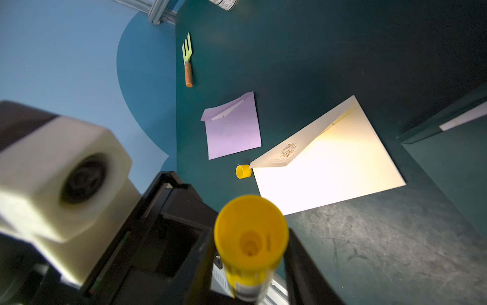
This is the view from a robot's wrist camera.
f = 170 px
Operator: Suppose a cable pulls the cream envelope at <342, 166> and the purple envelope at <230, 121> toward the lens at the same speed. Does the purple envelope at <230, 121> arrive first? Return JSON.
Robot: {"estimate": "no"}
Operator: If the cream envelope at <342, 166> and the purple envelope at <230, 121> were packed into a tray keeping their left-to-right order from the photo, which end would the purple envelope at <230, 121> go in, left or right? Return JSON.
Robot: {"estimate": "left"}
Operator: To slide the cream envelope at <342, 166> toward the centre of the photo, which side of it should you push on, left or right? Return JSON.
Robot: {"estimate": "right"}
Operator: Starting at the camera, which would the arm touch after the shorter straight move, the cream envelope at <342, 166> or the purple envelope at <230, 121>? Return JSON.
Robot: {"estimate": "the cream envelope"}
